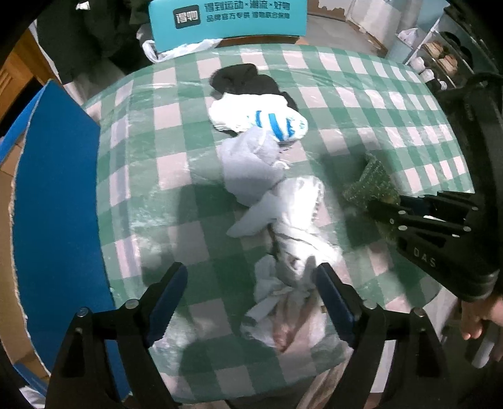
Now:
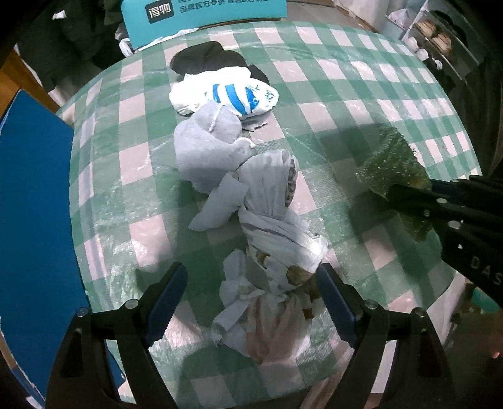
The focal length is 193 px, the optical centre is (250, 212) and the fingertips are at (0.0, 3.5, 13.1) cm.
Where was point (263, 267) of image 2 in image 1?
[294, 268]
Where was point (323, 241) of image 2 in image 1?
[339, 250]
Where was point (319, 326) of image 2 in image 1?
[329, 320]
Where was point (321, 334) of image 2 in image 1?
[330, 327]
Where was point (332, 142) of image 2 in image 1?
[346, 165]
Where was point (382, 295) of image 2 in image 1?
[381, 296]
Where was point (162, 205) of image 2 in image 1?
[200, 212]
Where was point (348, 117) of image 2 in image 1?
[360, 143]
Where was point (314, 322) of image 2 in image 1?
[326, 317]
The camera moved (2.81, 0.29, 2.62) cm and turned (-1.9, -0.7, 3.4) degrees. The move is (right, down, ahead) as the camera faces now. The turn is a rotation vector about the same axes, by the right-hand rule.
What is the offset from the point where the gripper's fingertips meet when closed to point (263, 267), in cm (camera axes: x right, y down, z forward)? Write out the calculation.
In image 1: (294, 268)
Lens distortion: too large to triangulate
Depth by eye: about 10.6 cm
Right of the camera = (x - centre x) * depth / focal length = (263 - 250) * 10.6 / 193 = 0.7 cm
Down from the camera = (y - centre y) * depth / focal length = (267 - 212) * 10.6 / 193 = 3.0 cm
From the fingertips = (right, down, depth) - fingertips = (0.7, 3.0, 10.6) - (0.0, 3.5, 13.1) = (0.7, -0.5, -2.5) cm
Between the fingers? yes
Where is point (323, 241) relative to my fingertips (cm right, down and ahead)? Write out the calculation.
In image 1: (339, 250)
Lens distortion: too large to triangulate
Depth by eye: about 11.4 cm
Right of the camera: about 4.6 cm
Down from the camera: about 1.8 cm
From the fingertips = (right, down, depth) - fingertips = (4.6, 1.8, 11.4) - (0.0, 3.5, 13.1) = (4.6, -1.7, -1.7) cm
Between the fingers? no
